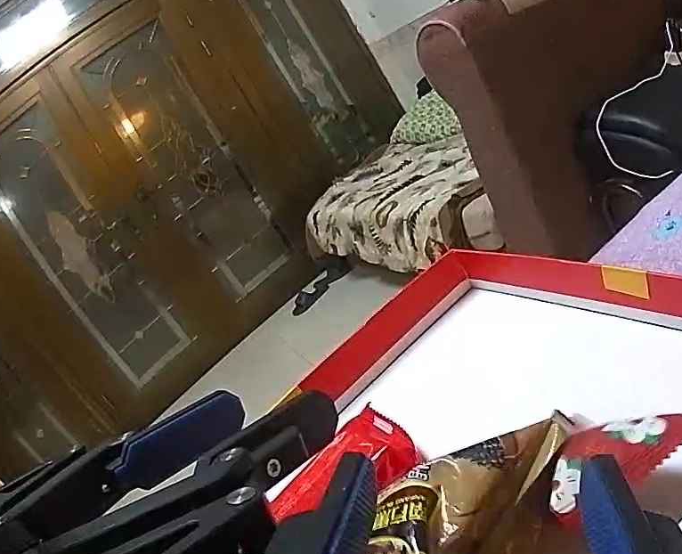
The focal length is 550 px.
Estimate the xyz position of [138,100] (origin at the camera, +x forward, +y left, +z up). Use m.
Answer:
(2.709, 1.123, 0.940)

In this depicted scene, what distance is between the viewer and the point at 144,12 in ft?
8.69

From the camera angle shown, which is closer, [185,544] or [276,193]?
[185,544]

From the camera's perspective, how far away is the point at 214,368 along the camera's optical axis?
292.4 centimetres

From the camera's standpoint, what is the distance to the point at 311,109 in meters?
3.09

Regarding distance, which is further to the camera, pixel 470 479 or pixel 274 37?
pixel 274 37

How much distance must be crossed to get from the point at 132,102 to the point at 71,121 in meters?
0.34

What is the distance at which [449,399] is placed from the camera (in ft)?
0.84

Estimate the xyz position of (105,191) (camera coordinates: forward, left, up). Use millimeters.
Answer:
(2699, 1265, 457)

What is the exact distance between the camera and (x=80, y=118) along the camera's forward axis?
259.6 centimetres

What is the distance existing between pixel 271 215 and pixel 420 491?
2990 mm

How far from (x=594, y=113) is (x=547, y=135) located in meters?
0.13

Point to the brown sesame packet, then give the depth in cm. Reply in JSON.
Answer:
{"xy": [466, 540], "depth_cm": 12.3}

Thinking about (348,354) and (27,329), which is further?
(27,329)

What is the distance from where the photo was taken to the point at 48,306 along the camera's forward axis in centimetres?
261.9

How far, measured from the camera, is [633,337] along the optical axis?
21.4 cm

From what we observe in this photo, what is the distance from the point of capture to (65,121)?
2565 mm

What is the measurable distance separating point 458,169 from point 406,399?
172.2cm
